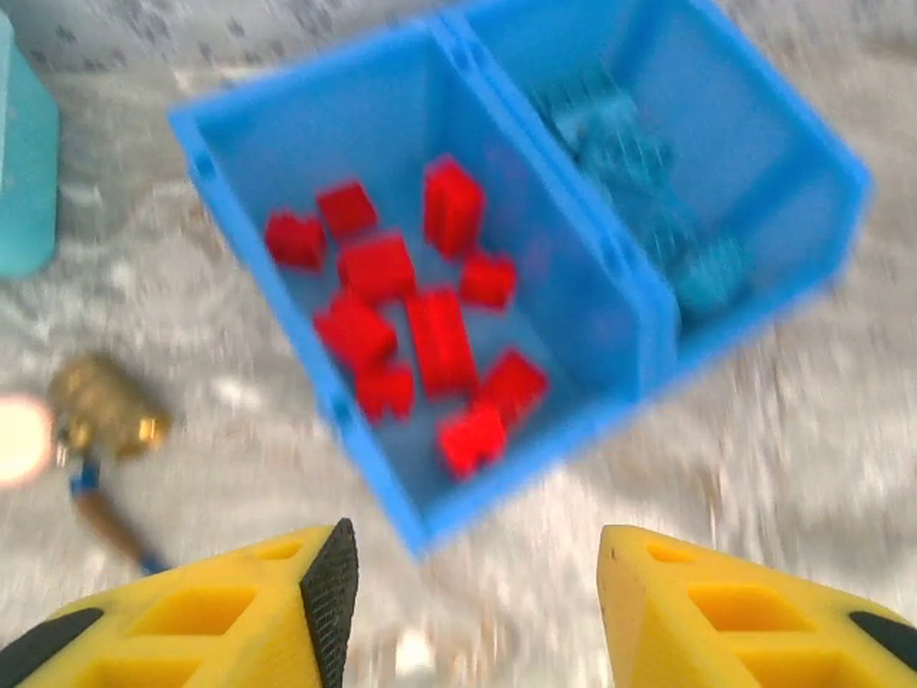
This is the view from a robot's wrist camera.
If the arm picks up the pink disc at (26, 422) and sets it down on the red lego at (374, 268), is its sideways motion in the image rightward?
yes
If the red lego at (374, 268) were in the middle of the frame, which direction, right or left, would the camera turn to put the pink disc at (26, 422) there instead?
left
